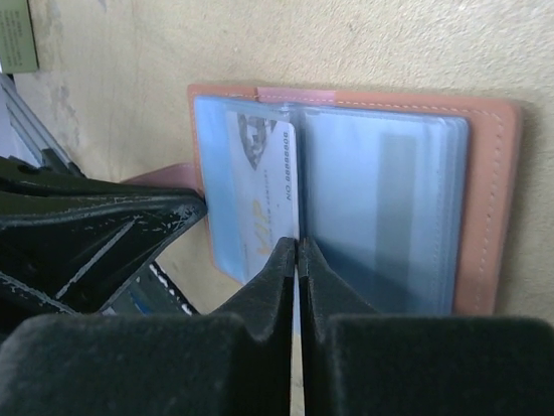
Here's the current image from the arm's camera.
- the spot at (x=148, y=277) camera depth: 0.334 m.
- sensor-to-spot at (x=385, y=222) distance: 0.123 m.
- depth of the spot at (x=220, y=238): 0.208 m.
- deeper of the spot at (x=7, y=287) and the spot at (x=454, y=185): The spot at (x=7, y=287).
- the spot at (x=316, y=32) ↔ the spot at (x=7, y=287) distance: 0.162 m.
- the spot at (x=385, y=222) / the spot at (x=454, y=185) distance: 0.026 m.
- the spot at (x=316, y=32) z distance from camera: 0.134 m.
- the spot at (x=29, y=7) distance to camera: 0.394 m.
